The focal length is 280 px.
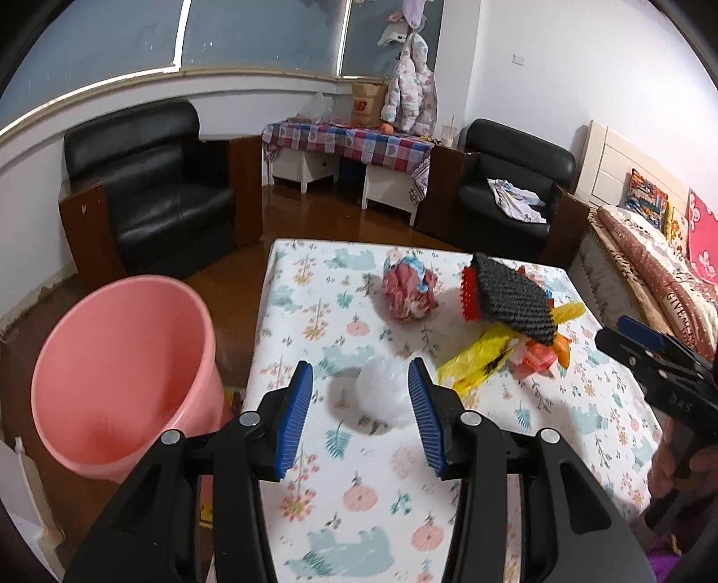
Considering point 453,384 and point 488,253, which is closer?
point 453,384

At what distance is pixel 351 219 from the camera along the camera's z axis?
166.3cm

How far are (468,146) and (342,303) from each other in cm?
183.3

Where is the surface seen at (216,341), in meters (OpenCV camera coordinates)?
(-0.471, 0.152, 0.815)

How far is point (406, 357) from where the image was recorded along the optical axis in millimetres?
260

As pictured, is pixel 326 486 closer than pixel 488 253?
Yes

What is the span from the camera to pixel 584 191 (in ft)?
4.289

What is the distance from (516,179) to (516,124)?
49.9cm

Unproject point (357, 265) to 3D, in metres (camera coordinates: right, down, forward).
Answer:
(-0.003, -0.040, 0.362)

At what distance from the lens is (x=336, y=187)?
83.20 inches

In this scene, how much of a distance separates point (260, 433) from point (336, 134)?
71.72 inches

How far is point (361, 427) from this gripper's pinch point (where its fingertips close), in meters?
0.096

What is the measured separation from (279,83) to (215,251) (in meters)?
1.475

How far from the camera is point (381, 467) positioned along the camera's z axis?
17.3cm

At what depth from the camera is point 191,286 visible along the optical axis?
99.8 centimetres

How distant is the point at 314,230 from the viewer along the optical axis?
1.492 meters

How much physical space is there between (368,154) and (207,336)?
1604mm

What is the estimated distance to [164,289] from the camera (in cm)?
24.1

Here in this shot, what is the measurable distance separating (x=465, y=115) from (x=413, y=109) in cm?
44.1

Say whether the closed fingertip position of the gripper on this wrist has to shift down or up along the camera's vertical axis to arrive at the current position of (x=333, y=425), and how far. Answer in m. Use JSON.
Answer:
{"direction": "down", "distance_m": 0.066}

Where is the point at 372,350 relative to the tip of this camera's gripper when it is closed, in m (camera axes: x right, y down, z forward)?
(0.012, 0.018, 0.131)

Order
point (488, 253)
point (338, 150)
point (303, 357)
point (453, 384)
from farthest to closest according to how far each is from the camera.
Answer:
point (338, 150), point (488, 253), point (303, 357), point (453, 384)

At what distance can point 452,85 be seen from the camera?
1.477m

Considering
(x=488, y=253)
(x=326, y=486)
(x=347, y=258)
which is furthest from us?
(x=488, y=253)

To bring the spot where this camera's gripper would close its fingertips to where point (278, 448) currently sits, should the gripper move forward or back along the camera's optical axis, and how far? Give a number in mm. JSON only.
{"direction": "back", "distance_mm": 63}

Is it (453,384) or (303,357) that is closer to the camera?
(453,384)

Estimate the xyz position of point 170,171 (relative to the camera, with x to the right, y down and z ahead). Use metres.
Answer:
(-0.949, -0.620, 1.037)
